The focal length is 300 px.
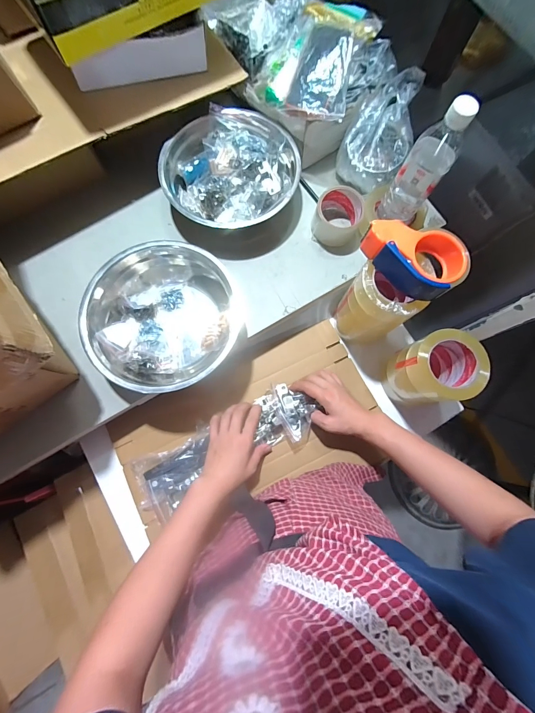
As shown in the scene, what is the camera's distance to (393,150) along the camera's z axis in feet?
1.796

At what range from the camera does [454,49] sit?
615mm

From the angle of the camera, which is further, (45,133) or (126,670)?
(45,133)

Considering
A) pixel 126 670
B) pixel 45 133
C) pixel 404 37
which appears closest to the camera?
pixel 126 670

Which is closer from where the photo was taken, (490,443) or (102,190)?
(102,190)

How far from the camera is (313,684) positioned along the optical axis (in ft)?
0.594

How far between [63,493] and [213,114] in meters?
0.800

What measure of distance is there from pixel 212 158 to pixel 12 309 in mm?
414

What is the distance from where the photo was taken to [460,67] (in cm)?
71.6

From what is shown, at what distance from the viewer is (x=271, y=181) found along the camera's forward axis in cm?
54.9

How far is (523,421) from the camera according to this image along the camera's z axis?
125.5 cm

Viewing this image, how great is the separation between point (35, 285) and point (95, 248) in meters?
0.126

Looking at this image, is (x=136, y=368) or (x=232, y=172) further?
(x=232, y=172)

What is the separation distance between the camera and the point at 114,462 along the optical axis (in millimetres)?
576

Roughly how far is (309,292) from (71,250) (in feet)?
1.514

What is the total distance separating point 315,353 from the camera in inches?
24.08

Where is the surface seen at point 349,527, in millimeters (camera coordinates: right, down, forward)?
(77, 161, 278)

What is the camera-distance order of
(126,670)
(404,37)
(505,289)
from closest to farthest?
(126,670), (505,289), (404,37)

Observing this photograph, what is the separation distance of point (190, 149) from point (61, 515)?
2.527 feet

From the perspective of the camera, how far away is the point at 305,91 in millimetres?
500

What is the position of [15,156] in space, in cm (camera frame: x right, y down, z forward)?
(-39.5, -31.2, 46.2)

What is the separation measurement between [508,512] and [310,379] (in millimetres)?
318

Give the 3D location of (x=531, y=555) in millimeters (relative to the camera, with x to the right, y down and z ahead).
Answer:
(246, 186, 276)
